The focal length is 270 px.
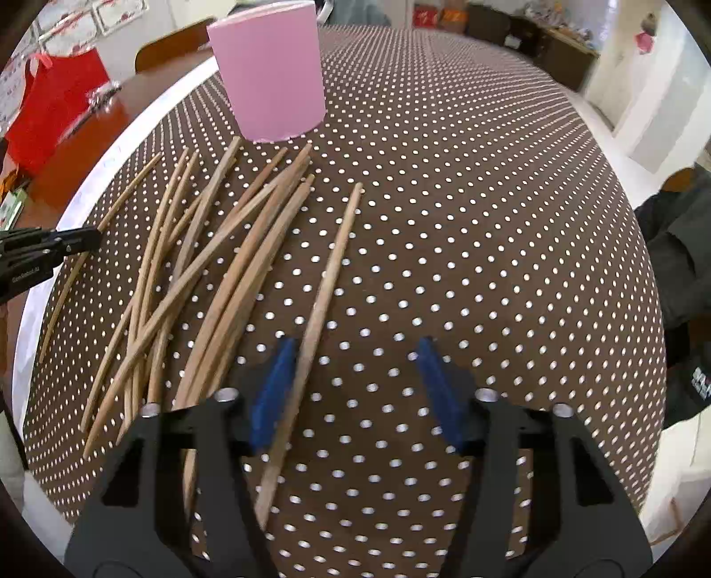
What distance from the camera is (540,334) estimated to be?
117 millimetres

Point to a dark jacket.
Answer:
(675, 289)

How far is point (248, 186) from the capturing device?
15.7cm

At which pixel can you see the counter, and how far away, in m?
[489,222], 0.147 m

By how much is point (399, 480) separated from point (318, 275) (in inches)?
3.95

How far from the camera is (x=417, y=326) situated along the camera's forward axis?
120 mm

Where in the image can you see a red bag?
(53, 111)

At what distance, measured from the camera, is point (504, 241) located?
0.141 meters

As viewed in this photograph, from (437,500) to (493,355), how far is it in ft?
0.236

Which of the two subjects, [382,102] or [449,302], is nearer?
[449,302]

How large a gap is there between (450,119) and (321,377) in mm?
214

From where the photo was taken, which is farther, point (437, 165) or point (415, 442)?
point (437, 165)

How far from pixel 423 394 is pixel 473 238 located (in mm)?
87

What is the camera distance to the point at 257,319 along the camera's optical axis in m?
0.120

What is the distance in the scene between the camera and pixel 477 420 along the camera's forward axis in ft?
0.230

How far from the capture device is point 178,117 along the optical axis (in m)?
0.209

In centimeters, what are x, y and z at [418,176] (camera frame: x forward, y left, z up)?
(16.1, -4.0, 6.2)

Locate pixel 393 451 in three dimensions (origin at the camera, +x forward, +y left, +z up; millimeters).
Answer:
(96, -16, -72)

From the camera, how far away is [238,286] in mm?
121
